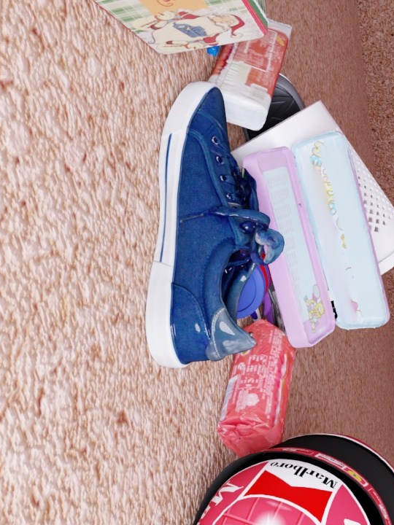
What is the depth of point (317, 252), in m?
0.65
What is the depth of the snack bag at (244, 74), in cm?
81.6
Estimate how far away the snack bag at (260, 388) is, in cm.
76.7
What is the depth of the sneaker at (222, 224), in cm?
62.6
